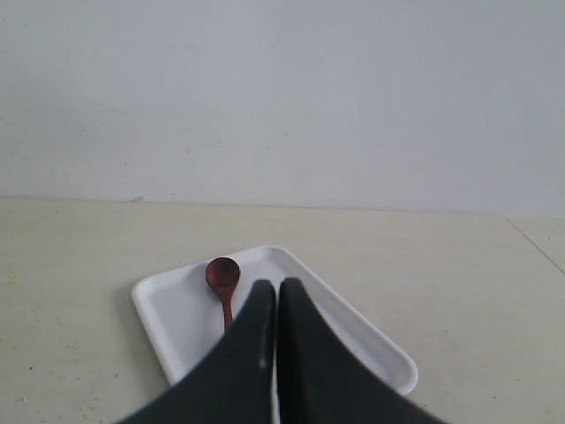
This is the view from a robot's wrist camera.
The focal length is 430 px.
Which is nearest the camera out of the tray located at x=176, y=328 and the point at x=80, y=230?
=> The tray located at x=176, y=328, by the look of it.
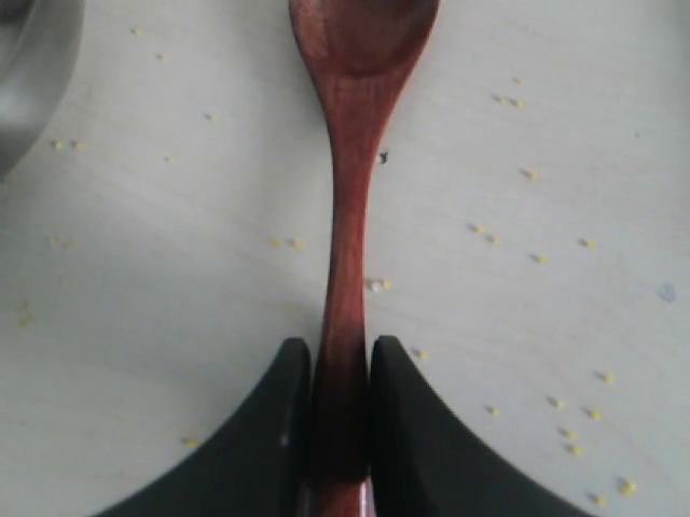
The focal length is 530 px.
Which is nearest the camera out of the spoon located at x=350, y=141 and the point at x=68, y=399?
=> The spoon located at x=350, y=141, by the look of it.
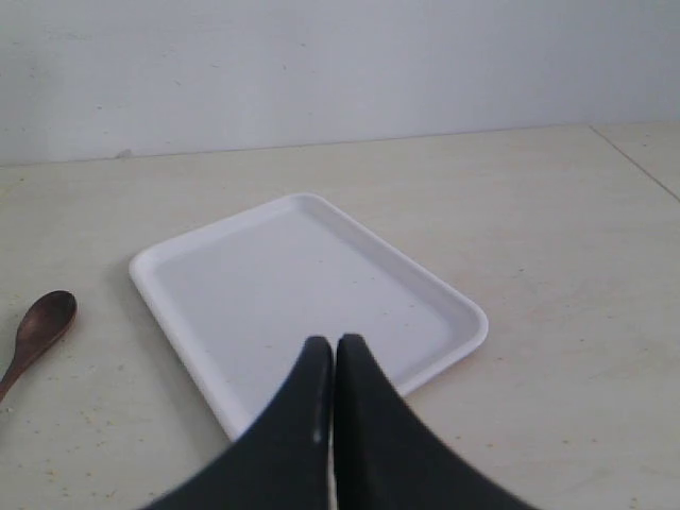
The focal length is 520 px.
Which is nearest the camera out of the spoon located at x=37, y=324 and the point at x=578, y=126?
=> The spoon located at x=37, y=324, by the look of it.
